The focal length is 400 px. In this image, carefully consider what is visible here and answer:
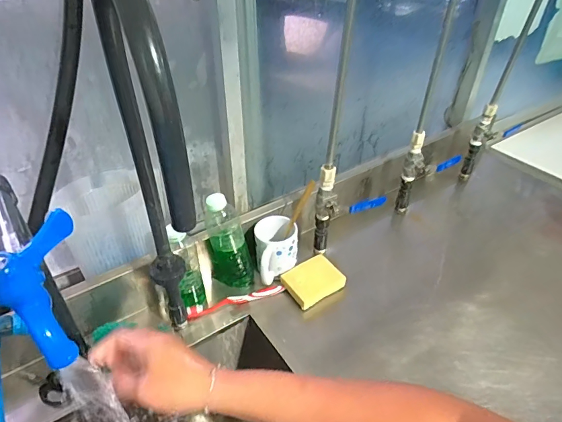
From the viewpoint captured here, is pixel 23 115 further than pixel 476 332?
No

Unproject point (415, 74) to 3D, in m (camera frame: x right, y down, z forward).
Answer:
(0.330, -0.335, 0.973)

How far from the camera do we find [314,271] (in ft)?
2.463

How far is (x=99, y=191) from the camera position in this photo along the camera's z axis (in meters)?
0.695

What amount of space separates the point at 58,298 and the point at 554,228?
1.128 m

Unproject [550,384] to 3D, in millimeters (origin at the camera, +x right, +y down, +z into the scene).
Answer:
(419, 270, 614)

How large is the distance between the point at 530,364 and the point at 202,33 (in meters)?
0.762

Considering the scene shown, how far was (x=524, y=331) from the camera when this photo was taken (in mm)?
677

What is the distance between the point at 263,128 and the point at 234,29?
0.666 feet

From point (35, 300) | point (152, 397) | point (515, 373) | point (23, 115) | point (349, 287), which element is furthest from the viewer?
point (349, 287)

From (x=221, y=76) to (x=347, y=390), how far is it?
53.1cm

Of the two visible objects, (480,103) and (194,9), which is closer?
(194,9)

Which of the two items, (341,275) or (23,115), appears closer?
(23,115)

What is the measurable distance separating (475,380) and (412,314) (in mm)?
140

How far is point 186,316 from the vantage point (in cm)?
67.3

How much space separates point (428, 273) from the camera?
3.192 feet

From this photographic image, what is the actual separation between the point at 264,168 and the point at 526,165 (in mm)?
736

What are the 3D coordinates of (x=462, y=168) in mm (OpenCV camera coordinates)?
(472, -111, 1027)

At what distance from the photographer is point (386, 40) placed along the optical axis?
876mm

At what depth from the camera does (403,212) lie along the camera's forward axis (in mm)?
939

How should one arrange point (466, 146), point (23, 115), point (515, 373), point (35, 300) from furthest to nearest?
point (466, 146), point (515, 373), point (23, 115), point (35, 300)

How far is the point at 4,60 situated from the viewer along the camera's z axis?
1.737ft

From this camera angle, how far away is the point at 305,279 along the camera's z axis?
739 mm
